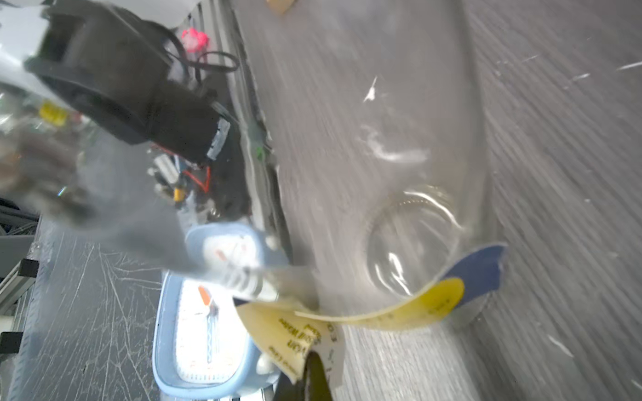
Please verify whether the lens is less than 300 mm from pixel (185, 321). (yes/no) yes
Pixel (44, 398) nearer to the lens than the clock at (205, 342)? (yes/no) no
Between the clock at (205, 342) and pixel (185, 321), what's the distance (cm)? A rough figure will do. Approximately 3 cm.
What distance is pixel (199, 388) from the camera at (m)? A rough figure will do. About 0.17 m from the camera.
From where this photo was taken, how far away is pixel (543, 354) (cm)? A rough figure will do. About 13 cm.
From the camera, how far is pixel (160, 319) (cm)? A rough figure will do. I'd say 21 cm.
